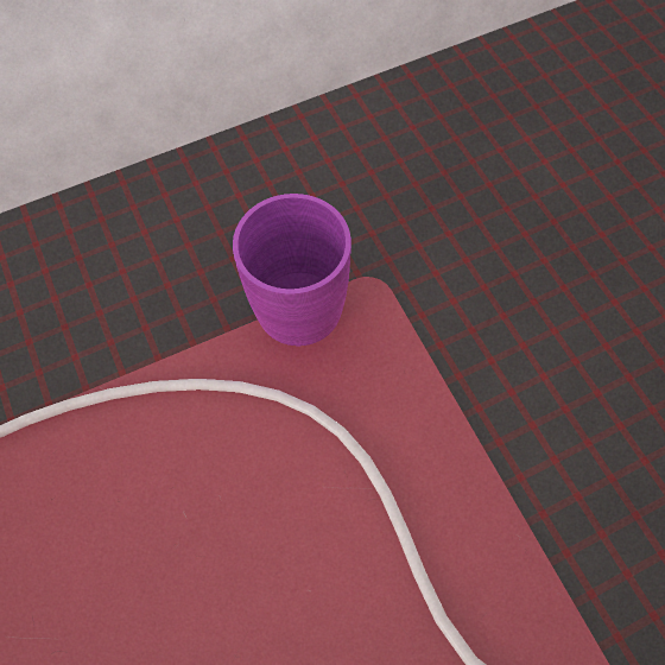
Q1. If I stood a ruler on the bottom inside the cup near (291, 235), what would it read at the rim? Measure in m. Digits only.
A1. 0.073

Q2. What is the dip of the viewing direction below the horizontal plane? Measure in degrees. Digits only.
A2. 65

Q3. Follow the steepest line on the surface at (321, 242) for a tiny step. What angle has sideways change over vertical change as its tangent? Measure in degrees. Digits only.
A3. 3

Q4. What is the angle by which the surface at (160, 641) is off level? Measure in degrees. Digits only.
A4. 0

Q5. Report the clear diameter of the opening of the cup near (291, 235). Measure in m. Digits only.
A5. 0.057

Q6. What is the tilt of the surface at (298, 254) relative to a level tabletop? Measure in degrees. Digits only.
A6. 84

